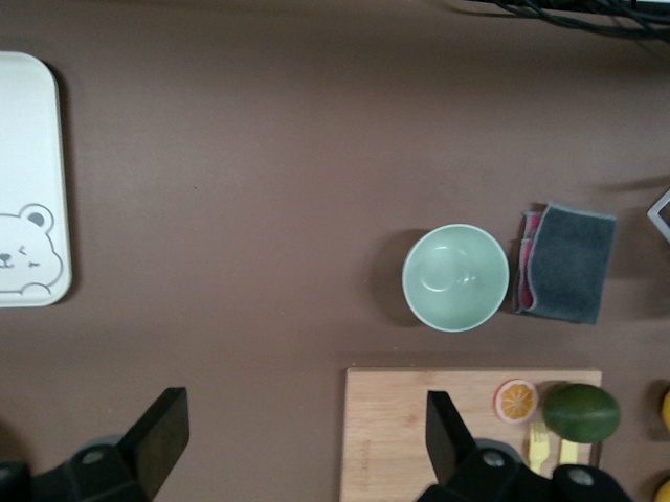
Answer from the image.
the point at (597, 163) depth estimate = 50.3 cm
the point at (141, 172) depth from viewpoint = 45.3 cm
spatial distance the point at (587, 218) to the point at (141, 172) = 53.2 cm
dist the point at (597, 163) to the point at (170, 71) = 52.2 cm
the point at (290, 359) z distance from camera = 49.0 cm
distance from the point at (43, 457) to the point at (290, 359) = 31.1 cm
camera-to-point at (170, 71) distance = 44.5 cm
